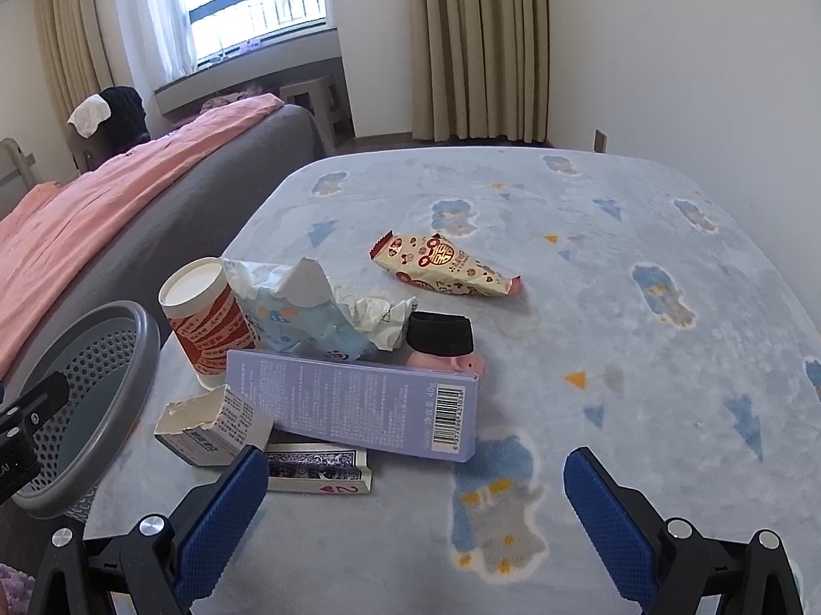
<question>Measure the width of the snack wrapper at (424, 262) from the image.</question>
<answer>about 40 mm</answer>
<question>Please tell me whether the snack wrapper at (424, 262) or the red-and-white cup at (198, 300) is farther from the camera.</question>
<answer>the snack wrapper</answer>
